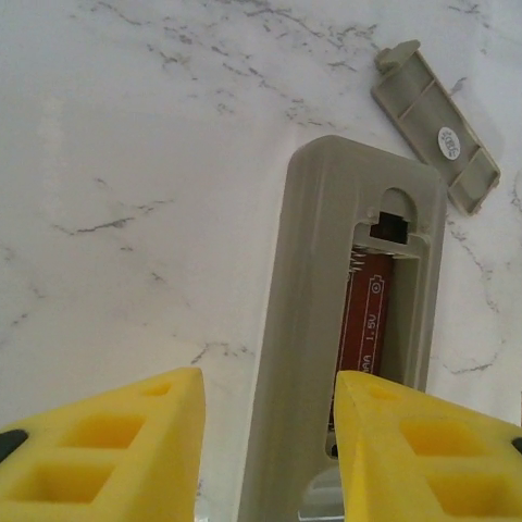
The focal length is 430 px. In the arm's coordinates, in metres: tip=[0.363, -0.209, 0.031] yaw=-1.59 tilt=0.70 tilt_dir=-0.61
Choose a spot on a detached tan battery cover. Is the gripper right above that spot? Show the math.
Detached tan battery cover: pixel (410, 92)
Where the gripper would land: (260, 385)
Error right in the picture ≈ 0.055 m
Error up in the picture ≈ 0.086 m
Picture right, in the arm's axes = (cos(yaw), sin(yaw)) = (cos(-1.59), sin(-1.59)) = (-0.019, -1.000)
Picture up, in the arm's axes = (-sin(yaw), cos(yaw)) = (1.000, -0.019)
Move = error right × picture right + error up × picture up = 0.055 × (-0.019, -1.000) + 0.086 × (1.000, -0.019) = (0.085, -0.057) m
Target = tip + move = (0.363, -0.209) + (0.085, -0.057) = (0.448, -0.266) m
Distance to move = √(0.085² + (-0.057)²) = 0.102 m
Lined up (within 0.02 m)? 0.102 ≥ 0.02, so no
